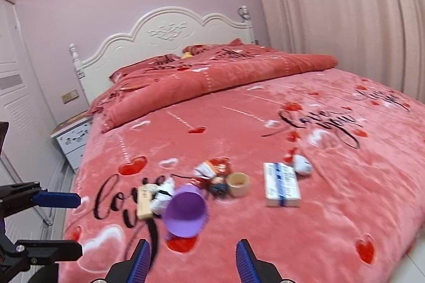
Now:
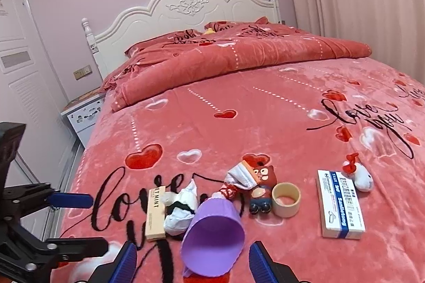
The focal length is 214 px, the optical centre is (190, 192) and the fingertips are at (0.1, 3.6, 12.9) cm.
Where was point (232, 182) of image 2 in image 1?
[198, 175]
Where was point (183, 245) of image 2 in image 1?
[165, 219]
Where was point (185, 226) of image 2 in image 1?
[166, 205]
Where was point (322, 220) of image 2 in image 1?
[265, 194]
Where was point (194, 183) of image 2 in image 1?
[172, 179]
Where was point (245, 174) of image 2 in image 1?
[207, 169]
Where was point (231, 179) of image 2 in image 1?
[197, 173]
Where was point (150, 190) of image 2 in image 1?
[139, 187]
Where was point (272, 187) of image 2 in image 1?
[226, 176]
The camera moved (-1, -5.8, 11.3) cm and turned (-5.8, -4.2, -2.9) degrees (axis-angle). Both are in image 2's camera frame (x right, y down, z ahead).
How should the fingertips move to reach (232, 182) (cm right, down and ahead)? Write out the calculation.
In image 1: (198, 175)
Lens distortion: small
Without the rotation = (198, 175) rotated by (5.8, 4.2, 2.9) degrees = (215, 154)
Disparity in y = 154 - 182 = -28 px
Pixels from centre = 154 - 192 = -38 px
Depth = (focal length * move down - pixels from centre * move ahead) / disparity = (214 * (-5.8) - (-38) * 11.3) / (-28) = (-1241.2 - (-429.4)) / (-28) = -811.8 / (-28) = 29.0 cm
Right of the camera = (x - centre x) * depth / focal length = (232 - 190) * 29.0 / 214 = 5.7 cm
Down from the camera = (y - centre y) * depth / focal length = (182 - 192) * 29.0 / 214 = -1.4 cm
Offset = (right, down, depth) - fingertips = (5.7, -1.4, 29.0) - (0.1, 3.6, 12.9) = (5.6, -5.0, 16.1) cm
Between the fingers? no
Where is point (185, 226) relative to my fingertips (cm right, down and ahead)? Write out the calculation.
In image 1: (166, 205)
Lens distortion: small
Without the rotation = (166, 205) rotated by (5.8, 4.2, 2.9) degrees = (182, 182)
Disparity in y = 182 - 226 = -44 px
Pixels from centre = 182 - 192 = -10 px
Depth = (focal length * move down - pixels from centre * move ahead) / disparity = (214 * (-5.8) - (-10) * 11.3) / (-44) = (-1241.2 - (-113)) / (-44) = -1128.2 / (-44) = 25.6 cm
Right of the camera ~ -0.5 cm
Down from the camera ~ 4.2 cm
Offset = (right, down, depth) - fingertips = (-0.5, 4.2, 25.6) - (0.1, 3.6, 12.9) = (-0.6, 0.6, 12.7) cm
Between the fingers? no
